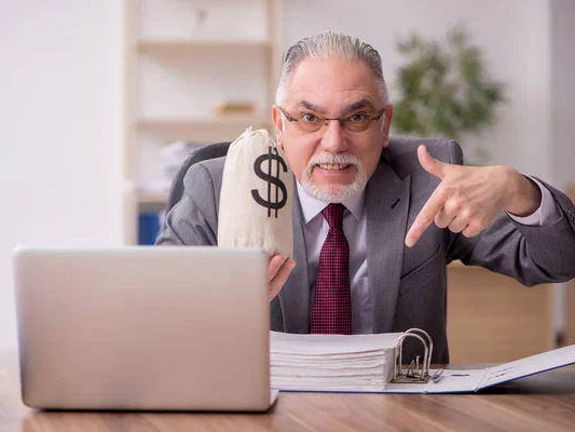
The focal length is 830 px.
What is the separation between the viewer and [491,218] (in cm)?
142

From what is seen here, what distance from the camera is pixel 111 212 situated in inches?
183

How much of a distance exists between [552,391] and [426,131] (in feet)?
10.7

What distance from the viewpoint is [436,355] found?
1.91 m

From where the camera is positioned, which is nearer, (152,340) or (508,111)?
(152,340)

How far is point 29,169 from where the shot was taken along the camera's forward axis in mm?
4602

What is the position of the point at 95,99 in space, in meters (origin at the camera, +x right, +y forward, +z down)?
(-1.07, 4.61, -0.65)

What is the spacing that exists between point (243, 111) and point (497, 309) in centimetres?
171

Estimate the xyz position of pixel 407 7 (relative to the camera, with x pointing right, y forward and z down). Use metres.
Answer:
(0.69, 4.80, -1.20)

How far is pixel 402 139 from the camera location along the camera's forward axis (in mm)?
2102

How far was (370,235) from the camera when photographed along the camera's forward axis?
1.89m

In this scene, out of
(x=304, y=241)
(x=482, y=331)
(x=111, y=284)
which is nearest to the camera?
(x=111, y=284)

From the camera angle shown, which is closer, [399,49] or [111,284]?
[111,284]

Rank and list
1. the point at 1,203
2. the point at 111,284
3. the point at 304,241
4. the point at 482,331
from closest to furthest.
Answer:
the point at 111,284 < the point at 304,241 < the point at 482,331 < the point at 1,203

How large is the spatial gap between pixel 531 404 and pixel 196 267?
531mm

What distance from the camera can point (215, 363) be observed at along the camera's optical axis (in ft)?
3.65

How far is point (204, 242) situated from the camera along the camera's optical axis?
6.11 ft

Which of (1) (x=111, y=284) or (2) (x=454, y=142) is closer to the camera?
(1) (x=111, y=284)

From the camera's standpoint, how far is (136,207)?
14.1 feet

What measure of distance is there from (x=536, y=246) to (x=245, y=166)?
84cm

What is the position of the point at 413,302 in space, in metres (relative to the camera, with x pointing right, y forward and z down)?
(0.29, 1.92, 0.20)

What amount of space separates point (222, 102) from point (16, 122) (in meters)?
1.19

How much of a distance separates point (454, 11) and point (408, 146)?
2.99 m
